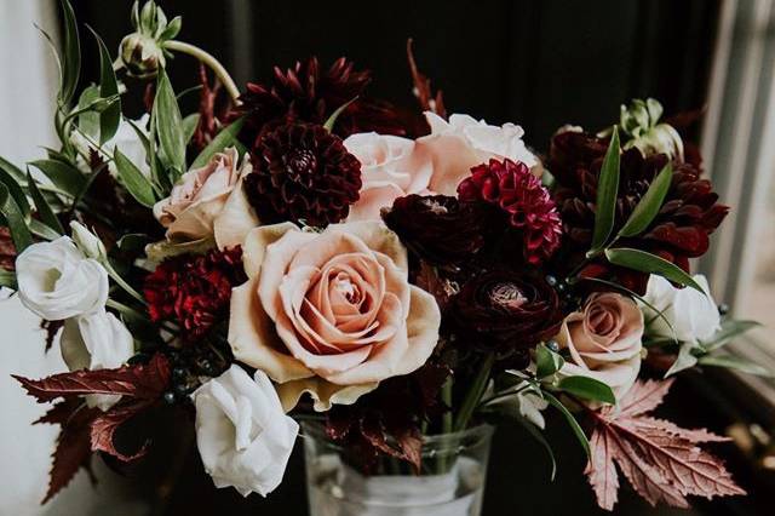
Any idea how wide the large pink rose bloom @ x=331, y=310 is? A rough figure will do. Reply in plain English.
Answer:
Measured across, the large pink rose bloom @ x=331, y=310 comes to 94 mm.
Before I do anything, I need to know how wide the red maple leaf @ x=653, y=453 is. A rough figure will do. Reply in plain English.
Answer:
In reality, the red maple leaf @ x=653, y=453 is 73 mm wide.
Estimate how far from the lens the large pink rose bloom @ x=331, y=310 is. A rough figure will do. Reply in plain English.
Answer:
Seen from the camera, the large pink rose bloom @ x=331, y=310 lies at a depth of 566 mm.
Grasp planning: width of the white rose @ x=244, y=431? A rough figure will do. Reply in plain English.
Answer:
A grasp on the white rose @ x=244, y=431 requires a jaw opening of about 55 mm.
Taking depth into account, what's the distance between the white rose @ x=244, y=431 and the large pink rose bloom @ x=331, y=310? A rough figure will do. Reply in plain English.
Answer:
A string stretched from the white rose @ x=244, y=431 to the large pink rose bloom @ x=331, y=310 would measure 70 mm.
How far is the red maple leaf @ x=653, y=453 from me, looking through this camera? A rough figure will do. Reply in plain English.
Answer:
The red maple leaf @ x=653, y=453 lies at roughly 638 mm from the camera.
